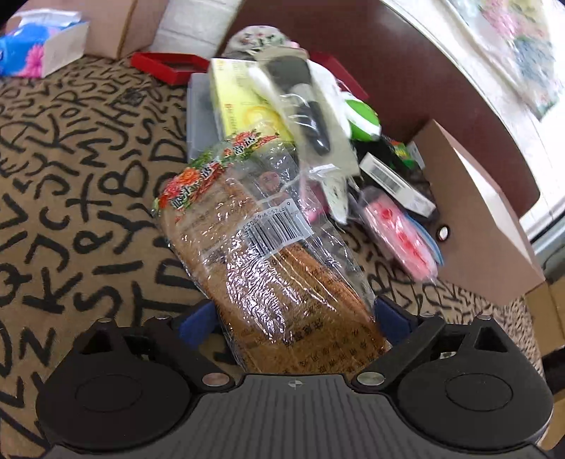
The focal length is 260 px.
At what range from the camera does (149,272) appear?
145mm

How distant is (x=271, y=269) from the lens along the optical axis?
12.2 centimetres

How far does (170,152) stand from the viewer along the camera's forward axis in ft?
0.678

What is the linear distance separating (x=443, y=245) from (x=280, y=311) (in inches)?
11.01

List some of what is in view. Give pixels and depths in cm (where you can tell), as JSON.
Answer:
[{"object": "letter-patterned tablecloth", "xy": [71, 177], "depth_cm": 14.2}, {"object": "barcoded white box", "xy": [392, 180], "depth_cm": 23.7}, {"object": "pink packet", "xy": [399, 230], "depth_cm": 24.1}, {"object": "red tray", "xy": [166, 65]}, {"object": "cardboard box", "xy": [477, 219], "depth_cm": 26.4}, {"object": "bagged black brush", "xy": [311, 106], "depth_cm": 19.3}]

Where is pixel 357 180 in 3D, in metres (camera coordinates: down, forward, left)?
(-0.061, 0.261, -0.066)

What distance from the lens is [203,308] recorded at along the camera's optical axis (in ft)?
0.394

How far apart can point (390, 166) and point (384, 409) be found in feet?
1.120

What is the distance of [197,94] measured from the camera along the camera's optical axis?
0.747ft

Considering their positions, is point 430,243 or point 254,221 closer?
point 254,221

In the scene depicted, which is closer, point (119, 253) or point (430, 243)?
point (119, 253)

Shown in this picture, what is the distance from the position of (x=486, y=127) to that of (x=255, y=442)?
0.606 m

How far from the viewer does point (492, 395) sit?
4.3 cm

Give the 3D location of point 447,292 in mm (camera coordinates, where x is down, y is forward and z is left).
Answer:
(74, 320, -217)

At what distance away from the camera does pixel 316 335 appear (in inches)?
4.30

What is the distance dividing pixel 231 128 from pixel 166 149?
68mm

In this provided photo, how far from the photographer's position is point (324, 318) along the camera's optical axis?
0.363 feet

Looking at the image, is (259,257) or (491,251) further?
(491,251)
